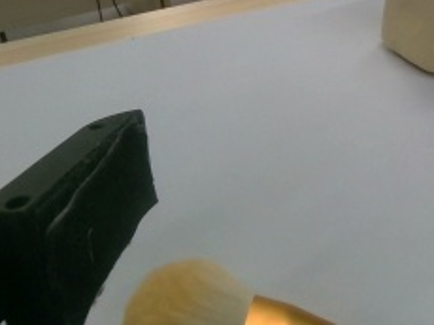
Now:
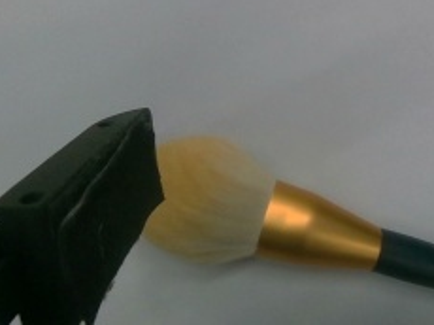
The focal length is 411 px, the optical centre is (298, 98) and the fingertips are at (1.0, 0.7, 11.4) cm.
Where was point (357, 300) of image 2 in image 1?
out of view
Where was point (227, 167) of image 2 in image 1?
[211, 276]
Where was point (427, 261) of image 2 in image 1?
out of view
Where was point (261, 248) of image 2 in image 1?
out of view
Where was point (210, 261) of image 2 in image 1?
out of view
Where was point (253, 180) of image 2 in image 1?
[234, 289]
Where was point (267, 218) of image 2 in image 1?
[247, 322]
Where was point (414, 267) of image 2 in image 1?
out of view
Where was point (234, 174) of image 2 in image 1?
[217, 283]
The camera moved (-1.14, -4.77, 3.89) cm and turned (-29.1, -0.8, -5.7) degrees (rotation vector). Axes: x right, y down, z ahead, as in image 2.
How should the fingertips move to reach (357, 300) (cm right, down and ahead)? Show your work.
Match in image 1: out of view, so can't triangulate
Depth ≈ 16.9 cm
Right of the camera = (x − centre x) × depth ÷ focal length = (357 − 298) × 16.9 ÷ 411 = 2.4 cm
Down from the camera = (y − centre y) × depth ÷ focal length = (300 − 98) × 16.9 ÷ 411 = 8.3 cm
From the fingertips = (right, down, depth) − fingertips = (2.4, 8.3, 16.9) − (1.0, 0.7, 11.4) = (1.4, 7.6, 5.5) cm
Between the fingers? no
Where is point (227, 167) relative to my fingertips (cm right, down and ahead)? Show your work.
Match in image 1: (211, 276)
Lens distortion: small
Without the rotation = (211, 276) rotated by (29.1, 0.8, 5.7) degrees = (217, 49)
Shift in y = 49 − 167 = -118 px
Pixels from centre = 49 − 98 = -49 px
Depth = (focal length × move down − pixels from centre × move ahead) ÷ shift = (411 × (-4.77) − (-49) × 3.89) ÷ (-118) = (-1960.47 − (-190.61)) ÷ (-118) = -1769.86 ÷ (-118) = 15.0 cm
Right of the camera = (x − centre x) × depth ÷ focal length = (227 − 298) × 15.0 ÷ 411 = -2.6 cm
Down from the camera = (y − centre y) × depth ÷ focal length = (167 − 98) × 15.0 ÷ 411 = 2.5 cm
From the fingertips = (right, down, depth) − fingertips = (-2.6, 2.5, 15.0) − (1.0, 0.7, 11.4) = (-3.6, 1.8, 3.6) cm
Between the fingers? no
